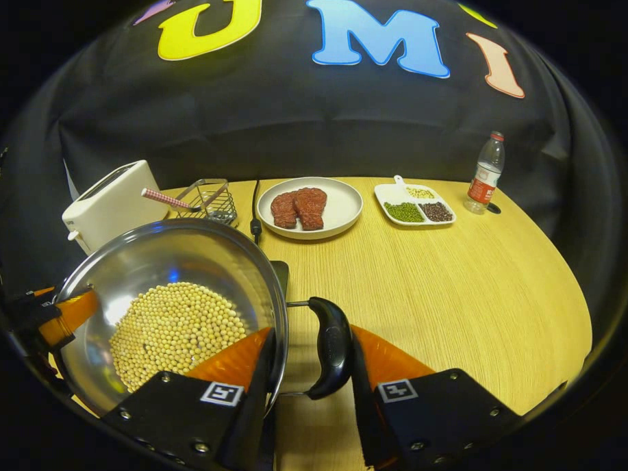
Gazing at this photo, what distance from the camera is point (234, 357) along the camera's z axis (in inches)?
3.64

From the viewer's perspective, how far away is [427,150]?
0.49 m

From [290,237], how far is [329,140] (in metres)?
0.31

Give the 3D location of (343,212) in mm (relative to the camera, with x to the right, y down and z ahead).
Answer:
(58, -51, 431)

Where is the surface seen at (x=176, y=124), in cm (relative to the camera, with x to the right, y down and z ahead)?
(-36.7, -34.4, 43.8)

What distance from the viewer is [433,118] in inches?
16.70

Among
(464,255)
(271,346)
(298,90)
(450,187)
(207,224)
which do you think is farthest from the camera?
(450,187)

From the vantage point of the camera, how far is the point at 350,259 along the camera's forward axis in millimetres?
342

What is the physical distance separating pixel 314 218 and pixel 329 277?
0.13 m

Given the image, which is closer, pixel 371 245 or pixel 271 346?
pixel 271 346

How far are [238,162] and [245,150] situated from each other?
0.05 metres

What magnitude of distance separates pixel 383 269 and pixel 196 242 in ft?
0.85

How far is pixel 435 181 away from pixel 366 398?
0.65 m

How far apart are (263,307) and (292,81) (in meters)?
0.51

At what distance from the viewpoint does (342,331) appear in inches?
4.41

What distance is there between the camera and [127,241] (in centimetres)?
19.3

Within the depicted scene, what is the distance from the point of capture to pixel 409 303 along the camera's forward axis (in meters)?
0.27

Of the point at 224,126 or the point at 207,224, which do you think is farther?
the point at 224,126

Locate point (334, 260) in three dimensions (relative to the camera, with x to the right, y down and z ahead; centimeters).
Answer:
(3.2, 4.4, 34.2)

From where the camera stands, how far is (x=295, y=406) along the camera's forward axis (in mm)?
163

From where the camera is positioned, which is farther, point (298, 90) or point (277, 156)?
point (277, 156)

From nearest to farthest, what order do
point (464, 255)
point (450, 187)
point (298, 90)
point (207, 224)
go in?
point (207, 224) < point (464, 255) < point (298, 90) < point (450, 187)

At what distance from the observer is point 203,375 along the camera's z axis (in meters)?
0.07
